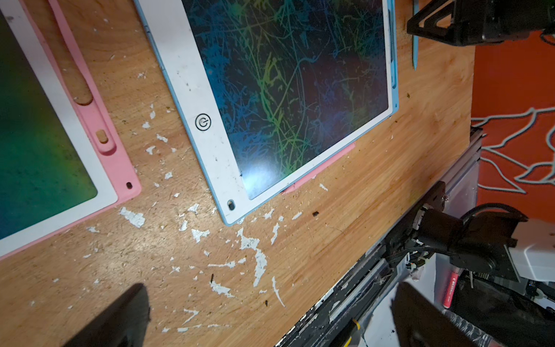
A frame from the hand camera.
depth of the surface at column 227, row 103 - 20 centimeters
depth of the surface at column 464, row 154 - 56 centimeters
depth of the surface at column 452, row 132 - 49 centimeters
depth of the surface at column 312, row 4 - 22 centimeters
